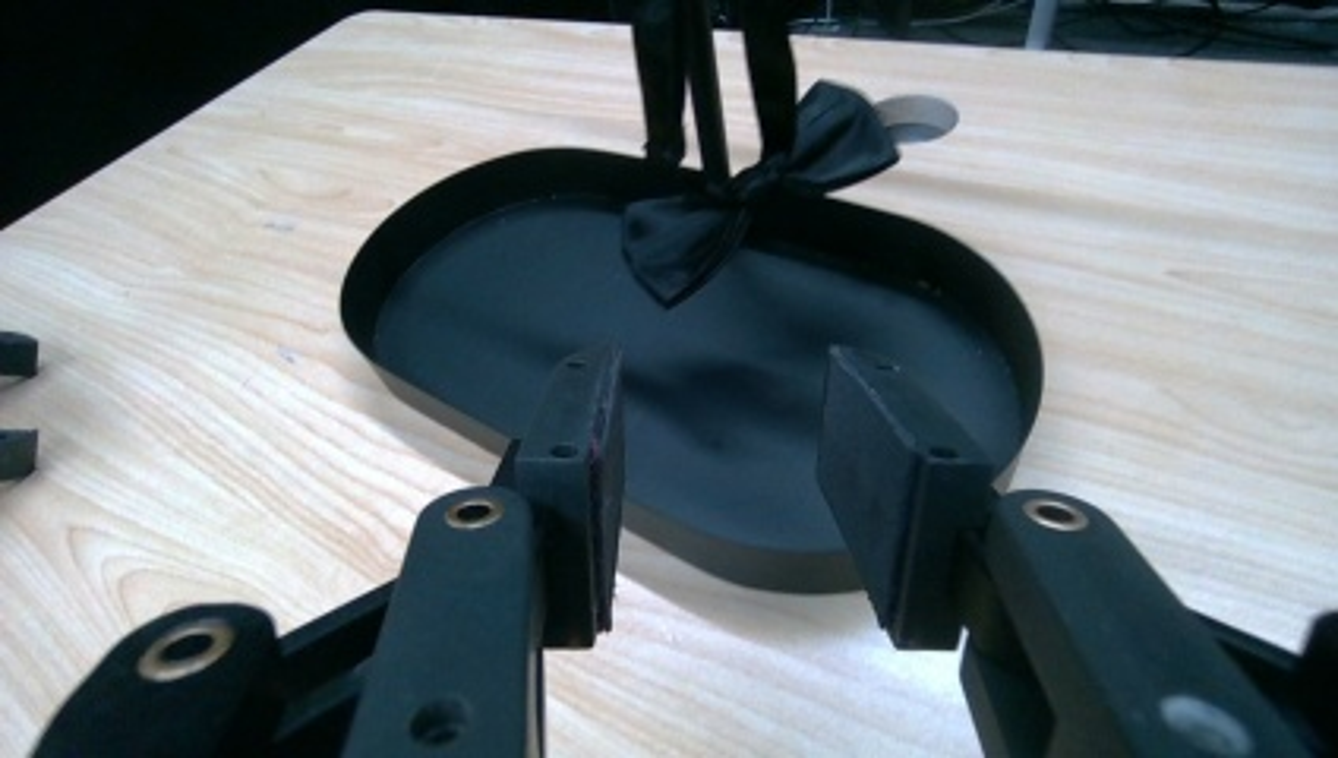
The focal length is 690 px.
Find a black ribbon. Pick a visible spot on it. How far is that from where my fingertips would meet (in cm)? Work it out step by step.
Where the fingertips would meet: pixel (722, 418), depth ≈ 11.2 cm
Black ribbon: pixel (686, 228), depth ≈ 24.4 cm
Ahead = object depth - fingertip depth = 24.4 - 11.2 = 13.2 cm
Right of the fingertips ≈ -0.2 cm
Down from the fingertips ≈ -6.0 cm
Distance = sqrt(ahead^2 + right^2 + down^2) = sqrt(13.2^2 + (-0.2)^2 + (-6.0)^2) = 14.5 cm
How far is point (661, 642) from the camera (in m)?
0.208
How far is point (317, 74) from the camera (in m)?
0.560
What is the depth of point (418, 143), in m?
0.450
